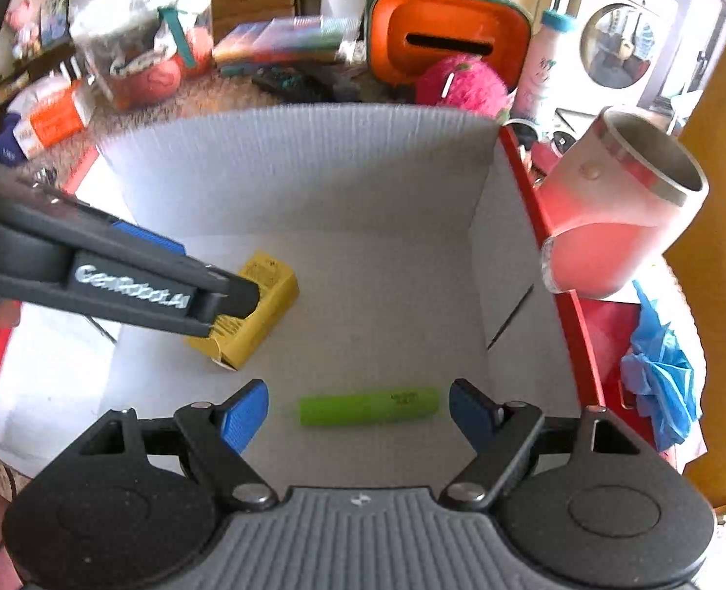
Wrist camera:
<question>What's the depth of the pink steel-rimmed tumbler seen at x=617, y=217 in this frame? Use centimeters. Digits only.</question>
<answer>16.6</answer>
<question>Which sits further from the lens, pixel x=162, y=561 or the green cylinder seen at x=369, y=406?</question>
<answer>green cylinder seen at x=369, y=406</answer>
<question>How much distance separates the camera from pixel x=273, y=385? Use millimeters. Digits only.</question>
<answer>220</answer>
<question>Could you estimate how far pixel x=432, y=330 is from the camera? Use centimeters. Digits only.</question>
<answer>23.9</answer>
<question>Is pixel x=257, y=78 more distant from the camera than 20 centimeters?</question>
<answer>Yep.</answer>
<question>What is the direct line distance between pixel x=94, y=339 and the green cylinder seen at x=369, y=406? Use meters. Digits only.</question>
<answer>0.192</answer>
